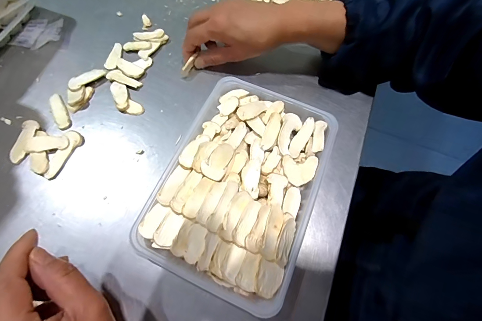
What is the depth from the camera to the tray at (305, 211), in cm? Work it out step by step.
Opposite edges: (292, 98), (198, 287)
Physical span parallel to the image plane ~ 23.9 cm
Apparent span = sqrt((292 - 198)**2 + (287 - 98)**2) = 211 px
Focal length ~ 280 px
Distance from the camera = focal length * physical span / apparent span = 280 * 23.9 / 211 = 31.7 cm
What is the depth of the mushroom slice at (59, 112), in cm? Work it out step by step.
Opposite edges: (54, 94), (65, 130)
Physical span parallel to the image plane ~ 5.0 cm
Apparent span = sqrt((65 - 54)**2 + (130 - 94)**2) = 38 px
Distance from the camera = focal length * physical span / apparent span = 280 * 5.0 / 38 = 36.8 cm
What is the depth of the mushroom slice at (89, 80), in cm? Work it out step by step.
Opposite edges: (67, 87), (106, 70)
Physical span parallel to the image plane ~ 5.8 cm
Apparent span = sqrt((106 - 67)**2 + (87 - 70)**2) = 43 px
Distance from the camera = focal length * physical span / apparent span = 280 * 5.8 / 43 = 37.8 cm
